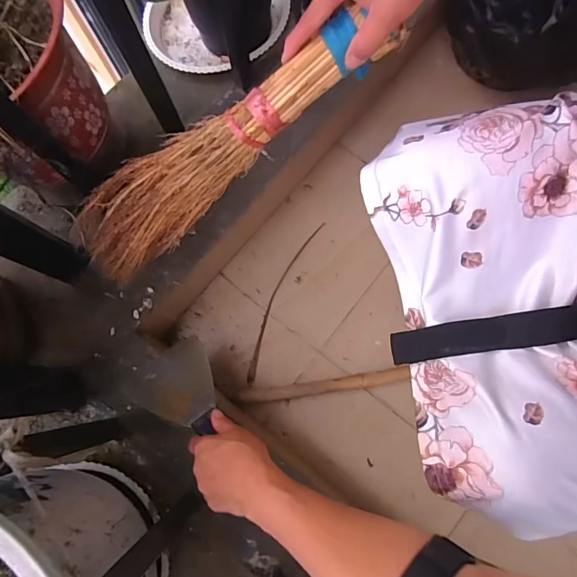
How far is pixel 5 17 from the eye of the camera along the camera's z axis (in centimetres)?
41.5

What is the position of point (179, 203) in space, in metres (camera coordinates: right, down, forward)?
(-0.114, -0.088, 0.434)

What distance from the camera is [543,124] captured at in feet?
1.21

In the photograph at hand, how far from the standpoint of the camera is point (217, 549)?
473 millimetres

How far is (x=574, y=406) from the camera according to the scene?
0.32m

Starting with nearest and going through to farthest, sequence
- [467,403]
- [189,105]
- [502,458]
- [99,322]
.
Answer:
[502,458] → [467,403] → [99,322] → [189,105]

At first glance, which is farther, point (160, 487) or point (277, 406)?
point (277, 406)

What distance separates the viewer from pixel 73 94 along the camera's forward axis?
1.416 ft

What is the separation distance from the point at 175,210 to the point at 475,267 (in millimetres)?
306

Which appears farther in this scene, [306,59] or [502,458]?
[306,59]

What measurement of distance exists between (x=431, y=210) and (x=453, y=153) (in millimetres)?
52

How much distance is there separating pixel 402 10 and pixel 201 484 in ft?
1.46

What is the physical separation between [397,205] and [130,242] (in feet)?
0.91

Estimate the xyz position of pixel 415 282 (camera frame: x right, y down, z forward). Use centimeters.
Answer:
(13.0, -0.6, 43.0)

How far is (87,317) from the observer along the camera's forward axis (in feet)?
1.78

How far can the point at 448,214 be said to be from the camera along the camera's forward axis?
14.91 inches

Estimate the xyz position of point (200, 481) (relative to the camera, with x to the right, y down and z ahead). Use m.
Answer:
(-0.086, 0.189, 0.398)

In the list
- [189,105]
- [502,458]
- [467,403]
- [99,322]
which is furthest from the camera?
[189,105]

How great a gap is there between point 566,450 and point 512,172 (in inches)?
8.93

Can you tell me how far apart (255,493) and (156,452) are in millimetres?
196

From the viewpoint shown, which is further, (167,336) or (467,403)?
(167,336)

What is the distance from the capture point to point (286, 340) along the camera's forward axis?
65.2cm

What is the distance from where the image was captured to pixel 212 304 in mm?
667
